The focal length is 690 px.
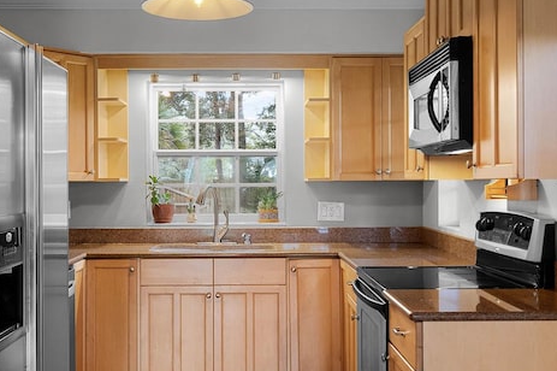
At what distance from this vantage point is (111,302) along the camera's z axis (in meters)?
3.96

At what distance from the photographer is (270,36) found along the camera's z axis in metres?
4.19

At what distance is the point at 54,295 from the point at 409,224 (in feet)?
8.95

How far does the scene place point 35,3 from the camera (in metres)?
4.08

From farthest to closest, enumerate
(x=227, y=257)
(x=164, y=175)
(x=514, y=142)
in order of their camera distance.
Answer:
(x=164, y=175) → (x=227, y=257) → (x=514, y=142)

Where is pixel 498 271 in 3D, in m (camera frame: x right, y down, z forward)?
(0.93, 0.36, 2.94)

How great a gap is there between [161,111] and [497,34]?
2.80m

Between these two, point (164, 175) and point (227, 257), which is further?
point (164, 175)

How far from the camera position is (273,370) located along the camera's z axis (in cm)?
401

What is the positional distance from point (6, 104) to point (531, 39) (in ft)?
5.35

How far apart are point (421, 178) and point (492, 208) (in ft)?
1.18

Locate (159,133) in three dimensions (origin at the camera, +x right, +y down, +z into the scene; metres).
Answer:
(-0.81, -0.36, 4.67)

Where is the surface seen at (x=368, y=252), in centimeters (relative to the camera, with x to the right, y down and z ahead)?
(52, 39, 401)

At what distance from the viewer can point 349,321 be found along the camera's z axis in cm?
373

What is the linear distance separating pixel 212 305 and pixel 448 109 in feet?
6.43

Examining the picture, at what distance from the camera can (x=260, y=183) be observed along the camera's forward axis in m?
4.72

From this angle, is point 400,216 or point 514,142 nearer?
point 514,142

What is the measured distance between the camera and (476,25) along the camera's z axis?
8.19ft

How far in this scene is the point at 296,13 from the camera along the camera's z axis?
13.8 ft

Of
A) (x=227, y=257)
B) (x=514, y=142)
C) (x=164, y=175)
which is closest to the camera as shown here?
(x=514, y=142)

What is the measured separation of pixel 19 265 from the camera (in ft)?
7.20

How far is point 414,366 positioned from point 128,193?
285 centimetres

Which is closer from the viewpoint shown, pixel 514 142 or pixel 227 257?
pixel 514 142
